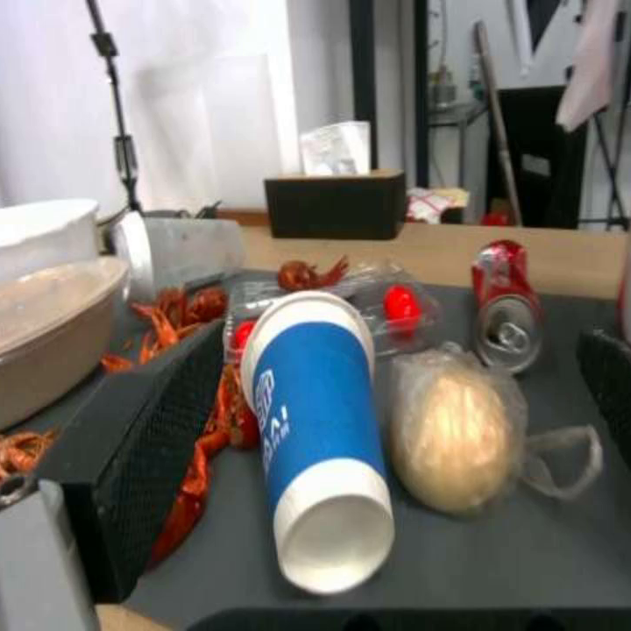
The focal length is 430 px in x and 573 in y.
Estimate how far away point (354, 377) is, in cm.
25.0
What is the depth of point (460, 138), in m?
1.655
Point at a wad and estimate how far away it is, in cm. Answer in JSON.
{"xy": [455, 432], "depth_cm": 24.3}
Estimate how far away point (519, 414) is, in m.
0.264
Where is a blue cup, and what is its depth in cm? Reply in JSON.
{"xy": [318, 421], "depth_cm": 21.8}
